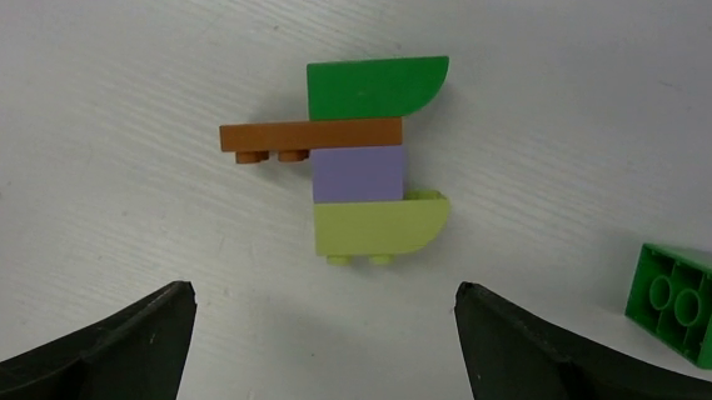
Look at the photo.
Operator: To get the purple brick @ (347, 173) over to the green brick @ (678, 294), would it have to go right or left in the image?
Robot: Right
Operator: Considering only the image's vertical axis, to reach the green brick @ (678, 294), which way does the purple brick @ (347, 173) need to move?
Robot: Down
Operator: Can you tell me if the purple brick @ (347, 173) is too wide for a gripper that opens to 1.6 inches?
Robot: No
